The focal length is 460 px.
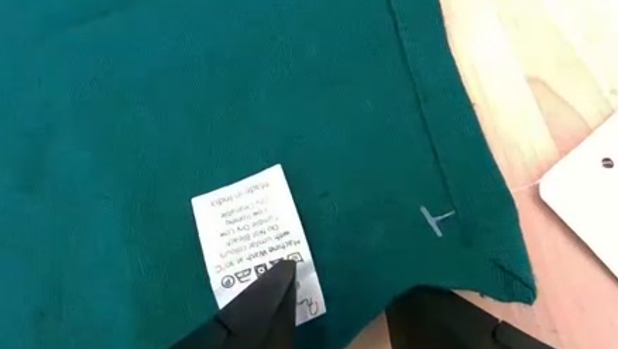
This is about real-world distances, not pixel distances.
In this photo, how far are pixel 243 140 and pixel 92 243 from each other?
0.158ft

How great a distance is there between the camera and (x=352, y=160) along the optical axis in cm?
11.8

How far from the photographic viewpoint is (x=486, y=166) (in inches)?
4.48

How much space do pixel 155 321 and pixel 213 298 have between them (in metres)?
0.02

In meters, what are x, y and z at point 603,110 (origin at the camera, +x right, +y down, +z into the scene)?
(0.072, -0.015, 0.114)

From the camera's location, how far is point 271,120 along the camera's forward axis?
0.399 ft

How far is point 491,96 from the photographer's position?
0.389 feet

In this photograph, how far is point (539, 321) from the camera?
103 millimetres

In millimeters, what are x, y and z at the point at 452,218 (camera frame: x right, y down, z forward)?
(35, 11, 111)

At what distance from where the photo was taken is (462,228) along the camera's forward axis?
11.1cm

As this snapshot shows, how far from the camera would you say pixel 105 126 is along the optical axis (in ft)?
0.41

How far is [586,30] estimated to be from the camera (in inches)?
4.65

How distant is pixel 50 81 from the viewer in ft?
0.42

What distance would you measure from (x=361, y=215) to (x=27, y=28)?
11.2cm

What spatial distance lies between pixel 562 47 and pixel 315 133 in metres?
0.07

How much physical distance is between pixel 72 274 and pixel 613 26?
0.15 metres

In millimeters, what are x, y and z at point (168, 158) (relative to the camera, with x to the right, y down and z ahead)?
(-37, -4, 121)

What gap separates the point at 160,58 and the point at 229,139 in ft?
0.10
